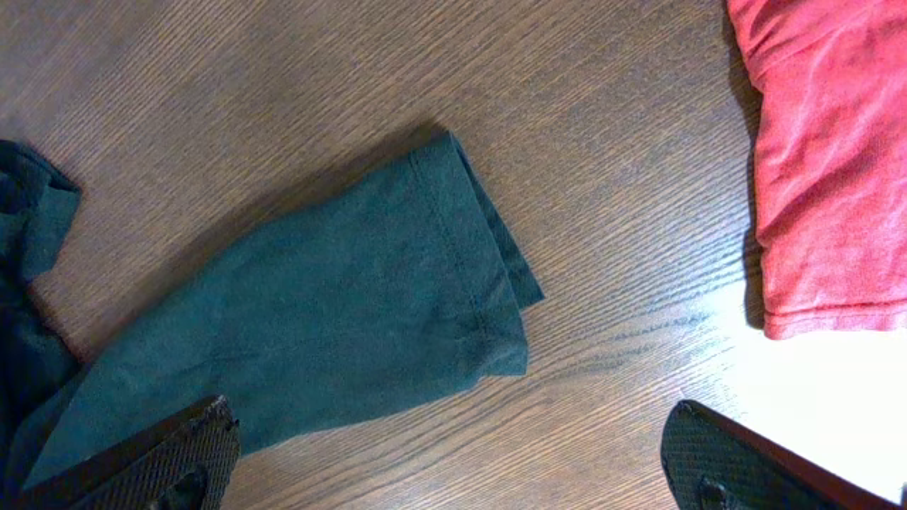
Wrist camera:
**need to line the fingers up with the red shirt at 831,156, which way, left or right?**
To center on the red shirt at 831,156, the arm must translate right.

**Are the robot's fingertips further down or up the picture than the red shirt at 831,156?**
In the picture, the robot's fingertips appear further down.

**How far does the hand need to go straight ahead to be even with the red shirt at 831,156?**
The axial distance from the jaws to the red shirt at 831,156 is 5.7 inches.

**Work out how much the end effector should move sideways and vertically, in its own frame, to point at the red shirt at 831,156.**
In the gripper's frame, pointing the fingers straight at the red shirt at 831,156 calls for a shift of 7.1 inches right and 0.9 inches up.

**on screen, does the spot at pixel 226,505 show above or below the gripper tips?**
In the image, the spot at pixel 226,505 is below the gripper tips.

